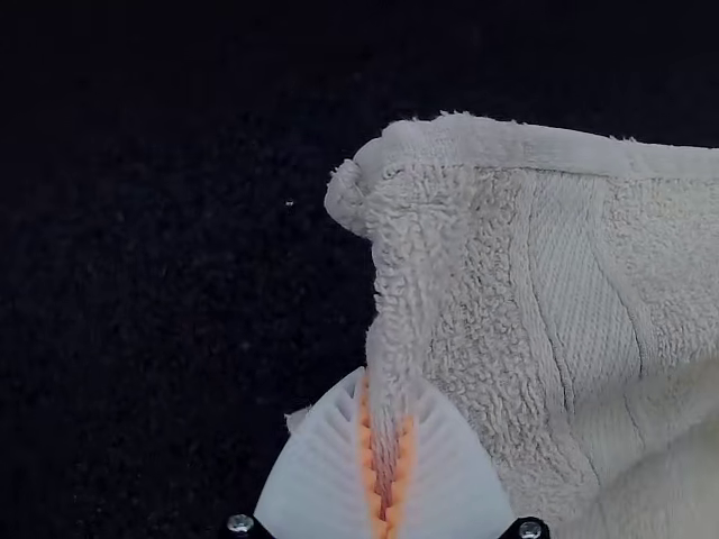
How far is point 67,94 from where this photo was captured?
200mm

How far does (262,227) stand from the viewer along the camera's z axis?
19.2cm

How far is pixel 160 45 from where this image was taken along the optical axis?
0.210 m

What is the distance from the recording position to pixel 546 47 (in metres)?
0.229

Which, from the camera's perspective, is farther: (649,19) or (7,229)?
(649,19)

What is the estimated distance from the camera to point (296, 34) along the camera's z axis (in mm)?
217

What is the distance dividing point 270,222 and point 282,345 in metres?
0.040

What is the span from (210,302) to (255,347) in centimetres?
2.0

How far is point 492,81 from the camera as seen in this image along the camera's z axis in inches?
8.66

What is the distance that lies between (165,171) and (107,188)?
0.073 ft

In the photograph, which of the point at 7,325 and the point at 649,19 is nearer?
the point at 7,325

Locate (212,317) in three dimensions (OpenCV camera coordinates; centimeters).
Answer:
(-5.4, 1.1, 18.2)

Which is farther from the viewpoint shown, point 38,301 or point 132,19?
point 132,19

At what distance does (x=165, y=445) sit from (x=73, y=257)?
0.230 ft

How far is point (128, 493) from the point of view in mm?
162

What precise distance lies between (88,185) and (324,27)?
0.350 feet

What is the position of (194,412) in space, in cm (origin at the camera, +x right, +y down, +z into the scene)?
(-5.9, 3.9, 17.2)

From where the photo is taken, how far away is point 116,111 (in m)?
0.199

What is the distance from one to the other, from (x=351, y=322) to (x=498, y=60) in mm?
118

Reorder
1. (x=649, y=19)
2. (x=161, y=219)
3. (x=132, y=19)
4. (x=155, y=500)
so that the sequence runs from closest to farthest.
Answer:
(x=155, y=500) < (x=161, y=219) < (x=132, y=19) < (x=649, y=19)

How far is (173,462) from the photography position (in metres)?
0.167

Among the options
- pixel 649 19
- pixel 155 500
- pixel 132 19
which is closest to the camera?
pixel 155 500

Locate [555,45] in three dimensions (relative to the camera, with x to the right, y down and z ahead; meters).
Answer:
(0.067, -0.097, 0.230)
